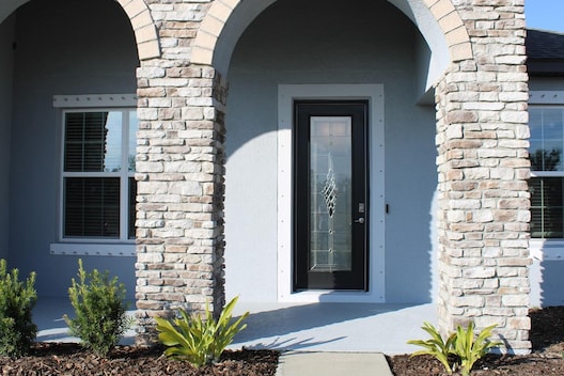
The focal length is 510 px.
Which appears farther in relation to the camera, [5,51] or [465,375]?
[5,51]

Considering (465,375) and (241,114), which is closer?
(465,375)

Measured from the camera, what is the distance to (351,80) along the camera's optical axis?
6846 mm

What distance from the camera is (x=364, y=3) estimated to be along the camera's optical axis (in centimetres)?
688

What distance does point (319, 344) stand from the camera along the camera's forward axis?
5.09 m

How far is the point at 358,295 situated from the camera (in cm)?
685

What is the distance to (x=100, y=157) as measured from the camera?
733 centimetres

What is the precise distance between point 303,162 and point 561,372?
3.90 metres

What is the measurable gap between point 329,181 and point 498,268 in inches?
110

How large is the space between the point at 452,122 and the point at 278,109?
2.72m

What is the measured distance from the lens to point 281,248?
6872 mm

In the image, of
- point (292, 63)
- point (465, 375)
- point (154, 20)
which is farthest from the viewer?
point (292, 63)

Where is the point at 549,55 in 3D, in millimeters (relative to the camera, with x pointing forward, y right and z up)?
(6627, 3525, 1752)

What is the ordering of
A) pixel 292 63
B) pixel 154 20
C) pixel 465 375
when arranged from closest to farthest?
pixel 465 375
pixel 154 20
pixel 292 63

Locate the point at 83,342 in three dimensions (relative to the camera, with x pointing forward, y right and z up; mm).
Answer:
(4682, -1782, -1389)

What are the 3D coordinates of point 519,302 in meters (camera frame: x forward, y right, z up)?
(4.70, 2.20, -1.06)

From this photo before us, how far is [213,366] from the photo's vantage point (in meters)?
4.45

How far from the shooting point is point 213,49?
16.3 feet

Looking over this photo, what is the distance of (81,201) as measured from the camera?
7363mm

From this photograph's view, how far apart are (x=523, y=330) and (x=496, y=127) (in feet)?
6.23

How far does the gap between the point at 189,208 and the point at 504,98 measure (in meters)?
3.18

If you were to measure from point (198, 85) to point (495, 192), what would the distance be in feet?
9.85

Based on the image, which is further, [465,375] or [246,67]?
[246,67]
